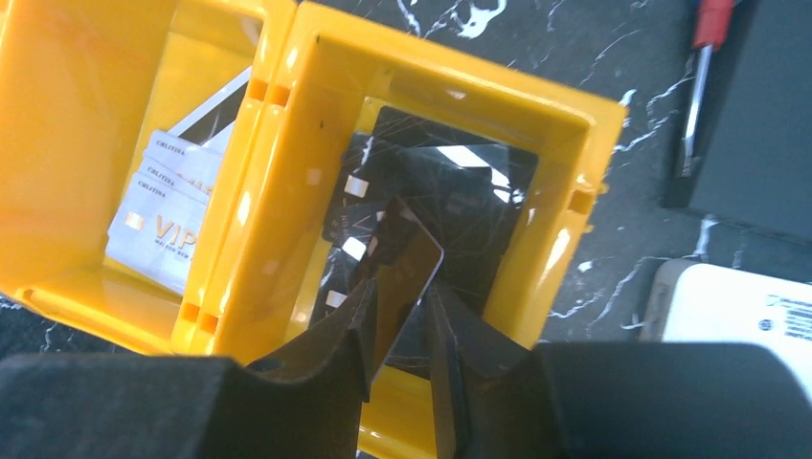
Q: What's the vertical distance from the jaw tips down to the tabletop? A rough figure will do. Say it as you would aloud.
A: sixty-eight millimetres
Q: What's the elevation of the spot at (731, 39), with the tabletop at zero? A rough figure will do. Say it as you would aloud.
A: eighteen millimetres
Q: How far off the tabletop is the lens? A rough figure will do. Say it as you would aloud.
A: two hundred sixteen millimetres
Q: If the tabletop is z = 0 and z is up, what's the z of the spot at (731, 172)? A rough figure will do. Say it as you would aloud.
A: twenty-six millimetres
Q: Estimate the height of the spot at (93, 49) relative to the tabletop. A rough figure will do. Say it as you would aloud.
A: twenty-five millimetres
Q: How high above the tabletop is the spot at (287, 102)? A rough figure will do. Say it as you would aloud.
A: sixty-nine millimetres
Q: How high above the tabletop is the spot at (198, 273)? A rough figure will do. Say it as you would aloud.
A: sixty-six millimetres
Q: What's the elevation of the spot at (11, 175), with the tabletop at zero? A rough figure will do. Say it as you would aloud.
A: forty-five millimetres
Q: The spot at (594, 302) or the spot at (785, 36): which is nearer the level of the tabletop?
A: the spot at (594, 302)
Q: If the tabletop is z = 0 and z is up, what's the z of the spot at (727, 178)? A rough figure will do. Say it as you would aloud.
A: twenty-six millimetres
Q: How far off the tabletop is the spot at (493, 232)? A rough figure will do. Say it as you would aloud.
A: zero millimetres
